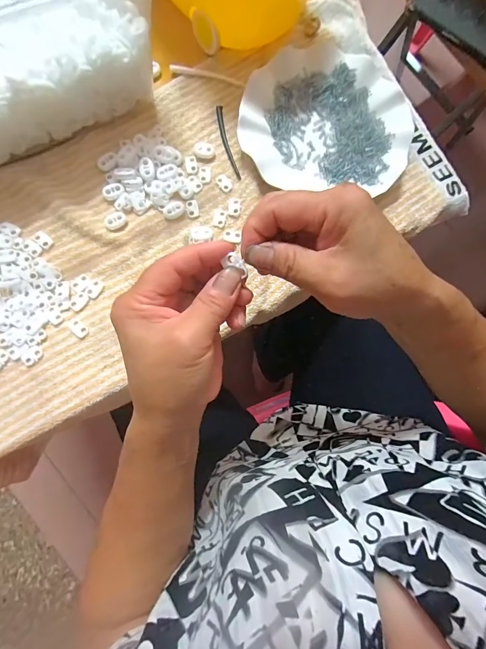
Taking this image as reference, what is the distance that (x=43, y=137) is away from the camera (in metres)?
0.32

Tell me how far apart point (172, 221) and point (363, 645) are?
350 millimetres

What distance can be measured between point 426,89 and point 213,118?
0.96 meters

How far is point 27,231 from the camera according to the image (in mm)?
328

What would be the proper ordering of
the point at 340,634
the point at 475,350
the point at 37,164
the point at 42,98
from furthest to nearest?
the point at 37,164, the point at 42,98, the point at 475,350, the point at 340,634

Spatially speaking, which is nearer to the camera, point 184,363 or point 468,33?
point 184,363

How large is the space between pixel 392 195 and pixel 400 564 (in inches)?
13.73

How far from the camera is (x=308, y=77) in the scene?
367 millimetres

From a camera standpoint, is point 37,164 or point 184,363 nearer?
point 184,363

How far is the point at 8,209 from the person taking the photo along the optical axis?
1.076 feet

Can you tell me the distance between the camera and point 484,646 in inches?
5.58

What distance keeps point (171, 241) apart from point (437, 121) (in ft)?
3.56

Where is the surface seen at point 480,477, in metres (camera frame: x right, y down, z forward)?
(0.158, 0.102, 0.218)

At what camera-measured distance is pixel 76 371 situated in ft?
1.04

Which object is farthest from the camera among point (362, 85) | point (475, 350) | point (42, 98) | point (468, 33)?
point (468, 33)

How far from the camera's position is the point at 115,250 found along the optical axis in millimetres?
333

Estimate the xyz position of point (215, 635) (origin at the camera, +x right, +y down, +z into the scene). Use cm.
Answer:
(-1.5, 17.3, 18.3)

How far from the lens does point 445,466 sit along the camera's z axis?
237mm

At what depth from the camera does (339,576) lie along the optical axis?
185 mm

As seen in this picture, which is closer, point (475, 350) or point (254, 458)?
point (475, 350)

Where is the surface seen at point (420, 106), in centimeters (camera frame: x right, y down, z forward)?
(55.2, -67.7, 102.1)

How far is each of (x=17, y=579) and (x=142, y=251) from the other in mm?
846

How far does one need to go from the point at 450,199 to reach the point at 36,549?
3.376 feet
